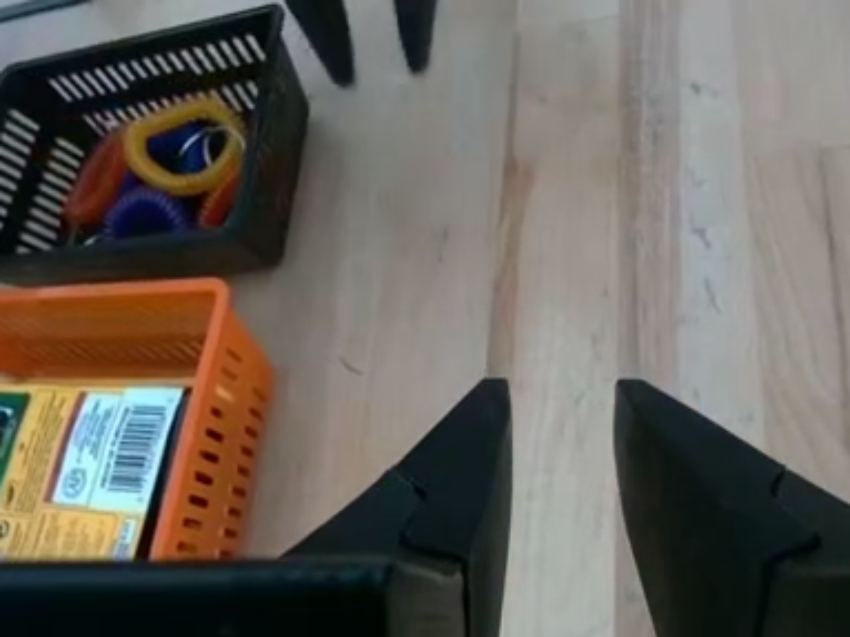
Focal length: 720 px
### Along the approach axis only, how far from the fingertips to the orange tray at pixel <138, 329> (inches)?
That'd be 5.9 inches.

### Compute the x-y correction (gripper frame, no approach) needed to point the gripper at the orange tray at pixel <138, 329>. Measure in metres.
It's 0.143 metres left and 0.055 metres down.

